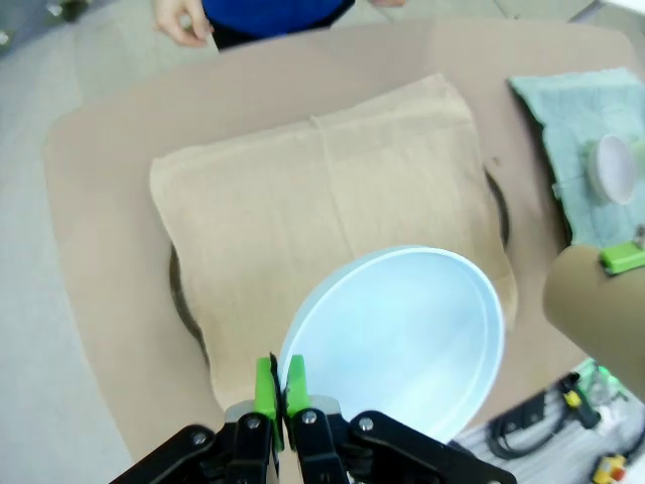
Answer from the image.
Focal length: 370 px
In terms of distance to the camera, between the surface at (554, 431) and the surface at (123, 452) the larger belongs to the surface at (123, 452).
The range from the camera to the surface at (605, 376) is 24.9 inches.
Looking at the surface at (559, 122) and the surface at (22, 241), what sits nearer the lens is the surface at (559, 122).
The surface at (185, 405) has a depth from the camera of 16.4 inches.
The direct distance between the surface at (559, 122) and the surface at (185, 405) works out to 26.8 inches.
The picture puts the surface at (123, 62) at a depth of 49.2 inches.
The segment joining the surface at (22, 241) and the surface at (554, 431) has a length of 74.4 inches.
